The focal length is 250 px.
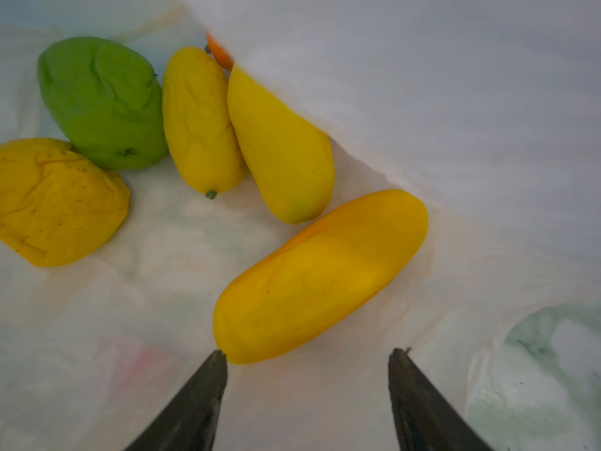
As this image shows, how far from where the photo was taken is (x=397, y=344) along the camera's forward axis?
150 mm

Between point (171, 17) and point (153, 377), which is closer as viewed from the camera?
point (153, 377)

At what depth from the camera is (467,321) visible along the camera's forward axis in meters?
0.148

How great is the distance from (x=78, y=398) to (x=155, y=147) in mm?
162

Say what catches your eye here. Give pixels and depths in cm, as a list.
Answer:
- long yellow fruit [319,277]: 12.0 cm

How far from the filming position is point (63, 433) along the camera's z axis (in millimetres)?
163

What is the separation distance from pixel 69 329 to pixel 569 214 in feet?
1.113

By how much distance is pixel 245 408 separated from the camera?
153 millimetres

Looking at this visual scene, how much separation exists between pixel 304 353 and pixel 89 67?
204 mm

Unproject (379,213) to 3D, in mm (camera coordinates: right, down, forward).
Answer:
(41, -6, 128)

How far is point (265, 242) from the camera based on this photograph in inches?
6.88

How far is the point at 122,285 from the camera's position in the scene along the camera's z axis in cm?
18.3

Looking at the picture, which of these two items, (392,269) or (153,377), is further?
(153,377)

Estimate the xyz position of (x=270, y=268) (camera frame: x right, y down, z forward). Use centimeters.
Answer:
(-1.5, 2.0, 12.8)

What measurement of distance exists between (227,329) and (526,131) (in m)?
0.223

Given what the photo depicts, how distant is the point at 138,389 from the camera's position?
16.3cm

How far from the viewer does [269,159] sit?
0.454 feet

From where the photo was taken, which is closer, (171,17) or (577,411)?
(577,411)
